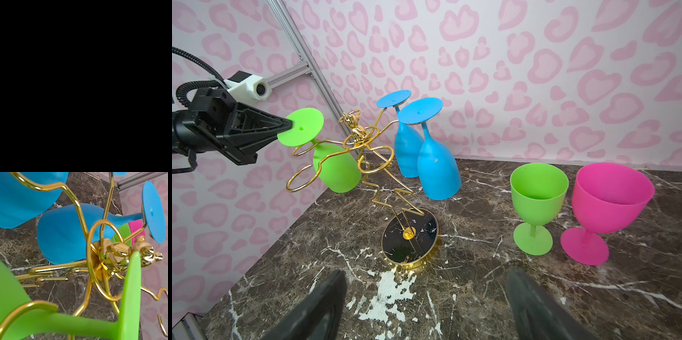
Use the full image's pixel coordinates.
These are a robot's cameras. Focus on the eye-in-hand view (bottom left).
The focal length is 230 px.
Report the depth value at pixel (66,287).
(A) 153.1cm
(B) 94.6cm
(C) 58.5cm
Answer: (C) 58.5cm
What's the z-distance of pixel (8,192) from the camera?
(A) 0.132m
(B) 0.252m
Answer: (B) 0.252m
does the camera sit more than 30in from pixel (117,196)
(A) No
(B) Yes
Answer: (B) Yes
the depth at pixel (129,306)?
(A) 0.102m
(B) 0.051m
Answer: (A) 0.102m
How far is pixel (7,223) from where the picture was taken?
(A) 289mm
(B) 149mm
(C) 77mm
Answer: (A) 289mm
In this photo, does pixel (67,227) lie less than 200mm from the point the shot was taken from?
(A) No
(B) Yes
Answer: (A) No
